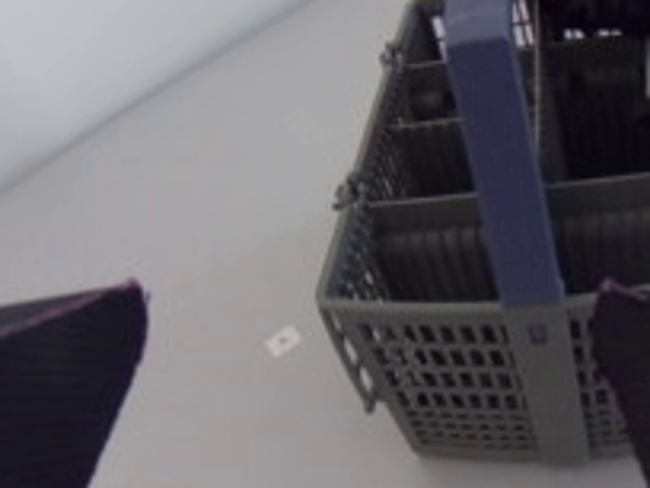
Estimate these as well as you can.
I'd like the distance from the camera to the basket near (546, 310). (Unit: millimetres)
214 millimetres.
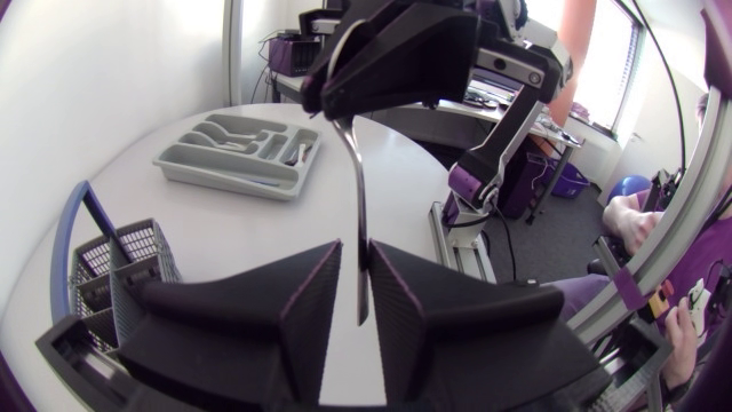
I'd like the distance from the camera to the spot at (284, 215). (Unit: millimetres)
467 millimetres.
